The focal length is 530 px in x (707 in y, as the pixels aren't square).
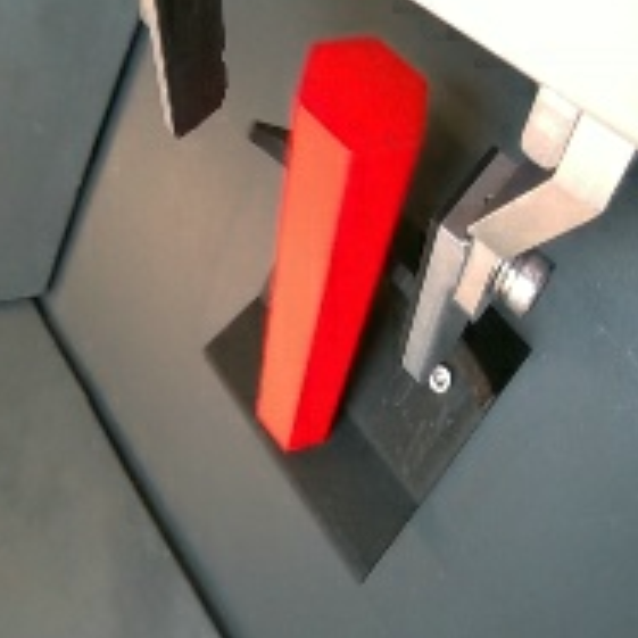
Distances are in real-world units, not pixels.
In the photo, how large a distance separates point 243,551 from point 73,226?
21.9 cm

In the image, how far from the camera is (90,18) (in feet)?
1.061

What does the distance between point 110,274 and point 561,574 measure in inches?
11.97

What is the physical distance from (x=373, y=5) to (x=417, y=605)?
227mm

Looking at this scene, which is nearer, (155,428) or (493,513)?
(493,513)

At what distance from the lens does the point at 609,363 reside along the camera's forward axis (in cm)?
22.8

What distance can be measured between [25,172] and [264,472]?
23.2cm

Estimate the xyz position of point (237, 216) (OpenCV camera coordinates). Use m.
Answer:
(-0.049, -0.045, 0.311)

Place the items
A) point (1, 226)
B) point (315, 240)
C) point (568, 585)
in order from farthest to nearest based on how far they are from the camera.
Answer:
point (1, 226) → point (568, 585) → point (315, 240)

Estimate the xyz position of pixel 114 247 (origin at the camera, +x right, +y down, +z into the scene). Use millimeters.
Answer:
(-145, -38, 365)

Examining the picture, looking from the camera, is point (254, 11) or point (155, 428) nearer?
point (254, 11)

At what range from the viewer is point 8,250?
38.2cm

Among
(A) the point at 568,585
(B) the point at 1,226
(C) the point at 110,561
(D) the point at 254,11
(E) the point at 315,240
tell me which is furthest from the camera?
(B) the point at 1,226

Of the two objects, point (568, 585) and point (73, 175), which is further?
point (73, 175)

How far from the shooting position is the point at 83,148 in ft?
1.171

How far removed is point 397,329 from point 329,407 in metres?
0.046

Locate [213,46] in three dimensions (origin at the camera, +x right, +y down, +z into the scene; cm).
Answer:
(-3.1, -6.0, 15.3)

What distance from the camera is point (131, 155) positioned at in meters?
0.349

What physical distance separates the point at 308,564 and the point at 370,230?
0.191 meters

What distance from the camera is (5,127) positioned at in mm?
344

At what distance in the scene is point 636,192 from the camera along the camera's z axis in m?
0.218

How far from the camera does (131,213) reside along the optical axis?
35.4 cm

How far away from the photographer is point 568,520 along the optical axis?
24.0 centimetres
